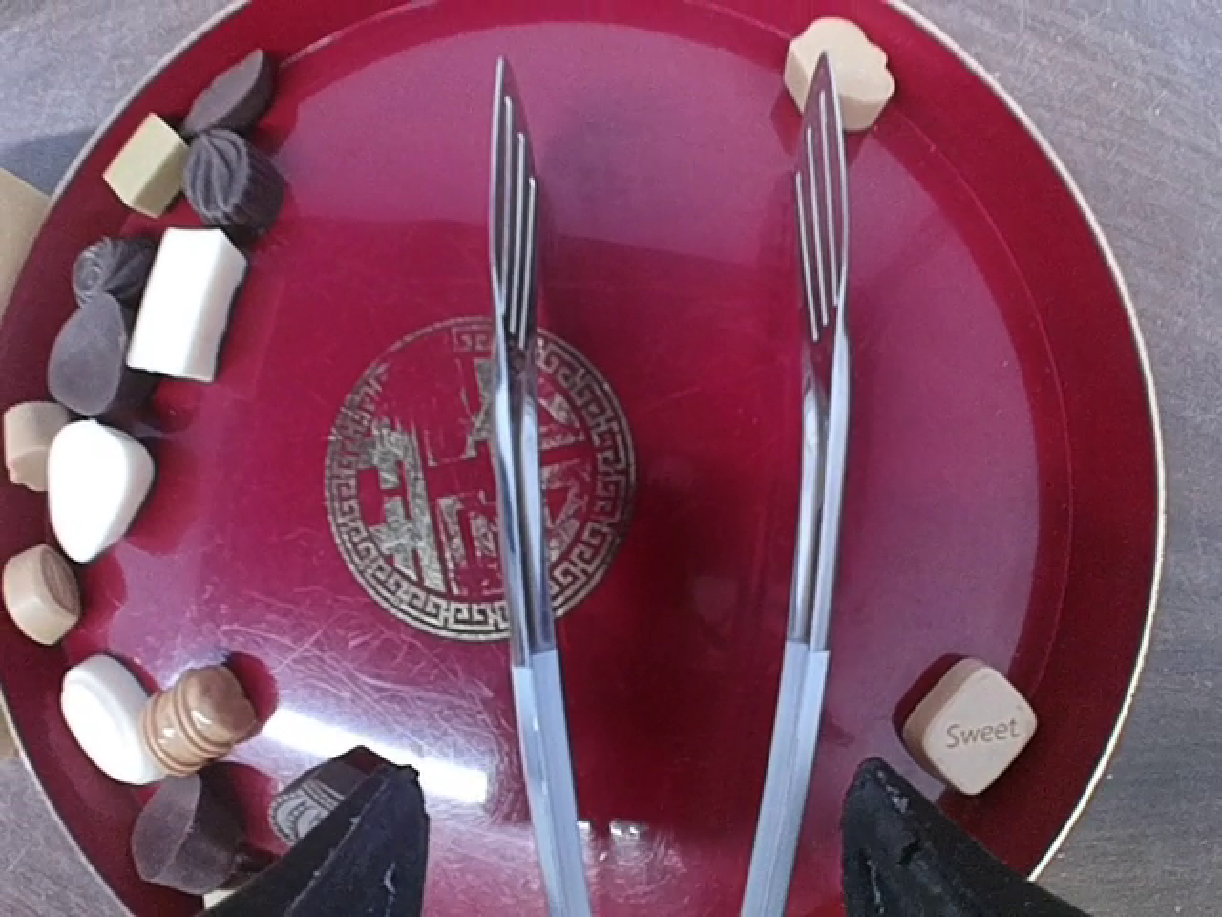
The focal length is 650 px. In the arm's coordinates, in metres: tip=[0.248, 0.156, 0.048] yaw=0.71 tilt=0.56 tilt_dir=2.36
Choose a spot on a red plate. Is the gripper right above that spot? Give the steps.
Red plate: at (1072, 344)
Where the gripper would land: (639, 736)
Offset right in the image ≈ 0.105 m
Offset up in the image ≈ 0.082 m
Image right, in the arm's axes = (cos(yaw), sin(yaw)) = (cos(0.71), sin(0.71)) = (0.758, 0.652)
Image up, in the arm's axes = (-sin(yaw), cos(yaw)) = (-0.652, 0.758)
Move = offset right * image right + offset up * image up = 0.105 * (0.758, 0.652) + 0.082 * (-0.652, 0.758) = (0.026, 0.131) m
Target = tip + move = (0.248, 0.156) + (0.026, 0.131) = (0.274, 0.287) m
Length of the move = sqrt(0.026^2 + 0.131^2) = 0.134 m
Lined up (within 0.02 m)? 0.134 >= 0.02, so no
